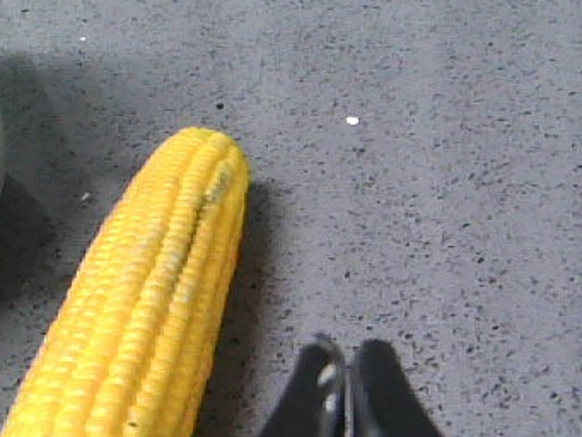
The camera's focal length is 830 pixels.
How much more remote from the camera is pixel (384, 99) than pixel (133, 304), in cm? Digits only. 13.7
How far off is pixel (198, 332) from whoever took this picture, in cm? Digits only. 24.9
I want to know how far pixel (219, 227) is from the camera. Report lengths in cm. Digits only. 27.9
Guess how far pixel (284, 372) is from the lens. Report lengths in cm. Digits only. 27.4
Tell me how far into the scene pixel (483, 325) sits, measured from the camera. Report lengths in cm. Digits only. 27.4
